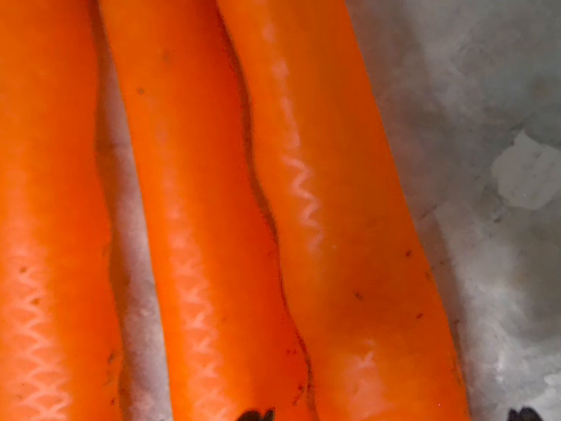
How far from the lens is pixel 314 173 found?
0.272 ft

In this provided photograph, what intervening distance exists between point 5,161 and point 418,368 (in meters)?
0.078

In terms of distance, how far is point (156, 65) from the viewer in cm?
8.2

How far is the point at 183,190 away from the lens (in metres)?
0.089

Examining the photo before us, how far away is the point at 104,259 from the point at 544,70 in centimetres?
8.7

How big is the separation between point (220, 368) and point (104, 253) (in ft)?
0.096

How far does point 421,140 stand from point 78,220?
0.206 feet

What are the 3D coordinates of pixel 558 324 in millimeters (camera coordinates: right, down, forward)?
(59, 23, 101)

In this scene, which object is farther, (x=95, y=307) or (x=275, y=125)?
(x=95, y=307)

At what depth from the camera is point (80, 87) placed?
89 mm

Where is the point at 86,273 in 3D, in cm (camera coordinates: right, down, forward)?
(-3.4, 1.0, 10.2)

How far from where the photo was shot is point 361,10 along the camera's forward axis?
3.22 inches

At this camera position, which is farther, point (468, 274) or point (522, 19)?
point (468, 274)

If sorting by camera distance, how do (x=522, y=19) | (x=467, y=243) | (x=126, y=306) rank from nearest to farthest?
(x=522, y=19)
(x=467, y=243)
(x=126, y=306)

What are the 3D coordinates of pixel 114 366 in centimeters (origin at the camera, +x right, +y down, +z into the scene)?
(-3.1, 2.8, 11.2)

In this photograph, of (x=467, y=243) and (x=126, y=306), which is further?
(x=126, y=306)

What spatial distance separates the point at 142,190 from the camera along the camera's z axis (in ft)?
0.305

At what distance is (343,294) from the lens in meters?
0.089

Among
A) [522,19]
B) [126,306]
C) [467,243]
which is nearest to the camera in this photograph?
[522,19]

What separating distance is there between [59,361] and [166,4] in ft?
0.214

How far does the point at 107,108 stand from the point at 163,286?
32 millimetres

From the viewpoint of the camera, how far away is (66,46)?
8.6 cm

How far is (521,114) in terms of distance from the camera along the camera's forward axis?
0.274 ft
